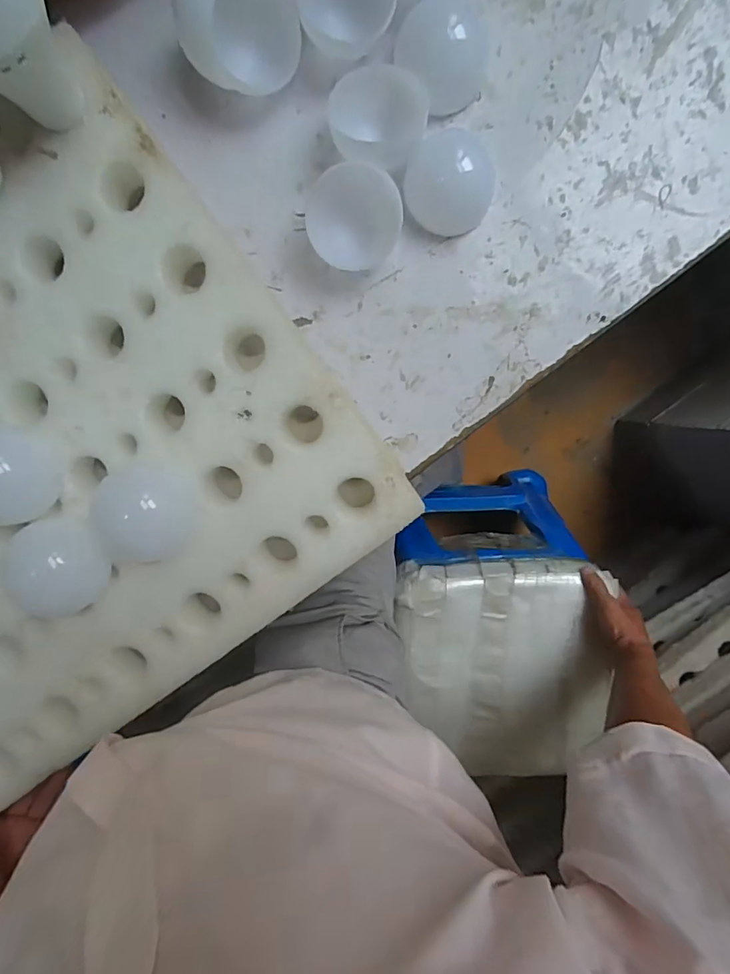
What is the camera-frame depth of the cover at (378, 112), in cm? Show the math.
Edge pixels: (388, 64), (388, 172)
Actual span across the line of sight ≈ 7.8 cm
Span in pixels = 172 − 64 = 108 px
Focal length ≈ 480 px
Depth = focal length × actual span / span in pixels = 480 × 7.8 / 108 = 34.7 cm
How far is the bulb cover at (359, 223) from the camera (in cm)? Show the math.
Edge pixels: (353, 162), (353, 272)
Actual span across the line of sight ≈ 8.1 cm
Span in pixels = 272 − 162 = 110 px
Depth = focal length × actual span / span in pixels = 480 × 8.1 / 110 = 35.3 cm
